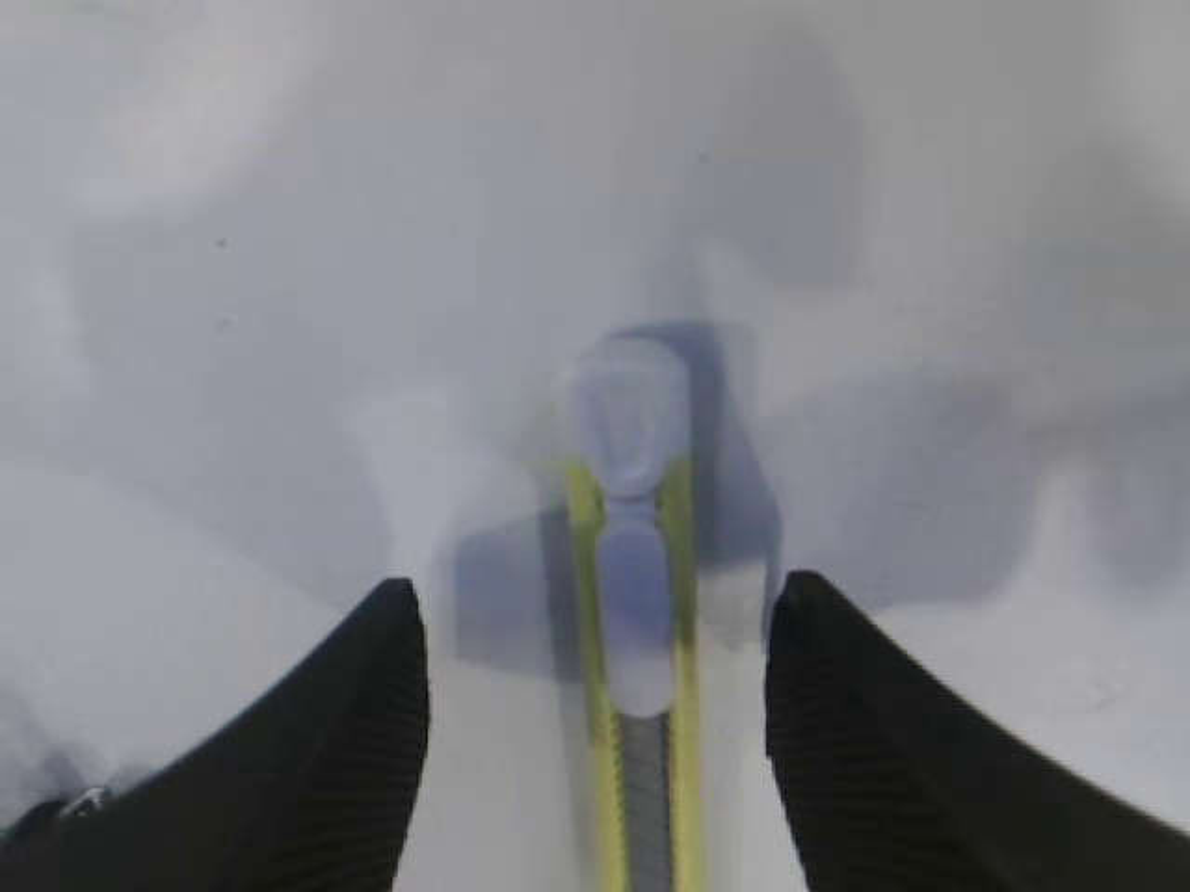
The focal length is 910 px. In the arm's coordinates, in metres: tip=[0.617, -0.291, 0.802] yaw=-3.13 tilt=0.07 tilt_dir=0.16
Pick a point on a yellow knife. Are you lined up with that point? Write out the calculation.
Yellow knife: pixel (633, 742)
Where the gripper would land: (590, 602)
Offset right in the picture: about 0.006 m
Offset up in the picture: about -0.018 m
Picture right, in the arm's axes = (cos(yaw), sin(yaw)) = (cos(-3.13), sin(-3.13)) = (-1.000, -0.012)
Picture up, in the arm's axes = (-sin(yaw), cos(yaw)) = (0.012, -1.000)
Move = offset right * picture right + offset up * picture up = 0.006 * (-1.000, -0.012) + (-0.018) * (0.012, -1.000) = (-0.006, 0.018) m
Goal = tip + move = (0.617, -0.291) + (-0.006, 0.018) = (0.611, -0.273) m
Distance to move = sqrt((-0.006)^2 + 0.018^2) = 0.019 m
Lined up (within 0.02 m)? 0.019 < 0.02, so yes
